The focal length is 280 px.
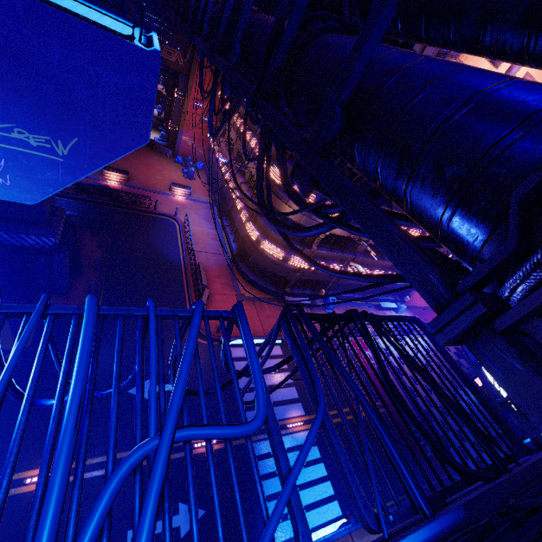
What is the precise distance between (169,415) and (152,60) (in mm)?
10287

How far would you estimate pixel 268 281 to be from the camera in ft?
76.9

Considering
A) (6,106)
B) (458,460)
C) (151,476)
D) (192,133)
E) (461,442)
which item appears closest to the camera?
(151,476)

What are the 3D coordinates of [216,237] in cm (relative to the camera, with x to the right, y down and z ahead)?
(-530, -321, 2671)

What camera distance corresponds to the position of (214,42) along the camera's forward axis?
27.3 ft

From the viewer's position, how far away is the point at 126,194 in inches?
971

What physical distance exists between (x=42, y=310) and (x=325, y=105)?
11.3ft

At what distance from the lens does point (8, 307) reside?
89.1 inches

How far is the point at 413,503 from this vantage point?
242 cm

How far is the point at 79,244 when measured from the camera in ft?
63.3

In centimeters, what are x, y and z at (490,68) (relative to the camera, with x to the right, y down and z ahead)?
(1069, -985, 1355)

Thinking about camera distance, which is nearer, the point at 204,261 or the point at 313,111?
the point at 313,111

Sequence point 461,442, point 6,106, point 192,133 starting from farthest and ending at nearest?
1. point 192,133
2. point 6,106
3. point 461,442

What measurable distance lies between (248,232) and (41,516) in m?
20.6

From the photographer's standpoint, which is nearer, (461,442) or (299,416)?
(461,442)

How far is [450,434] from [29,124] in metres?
29.2

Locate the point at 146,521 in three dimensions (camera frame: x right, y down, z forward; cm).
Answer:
(-70, 142, 156)

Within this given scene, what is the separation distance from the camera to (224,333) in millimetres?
2988

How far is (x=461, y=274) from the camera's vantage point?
2.85 metres

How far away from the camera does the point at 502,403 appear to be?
4296 mm

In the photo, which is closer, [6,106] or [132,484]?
[6,106]

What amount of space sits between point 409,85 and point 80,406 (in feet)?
12.5

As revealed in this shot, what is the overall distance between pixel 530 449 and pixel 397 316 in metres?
2.43
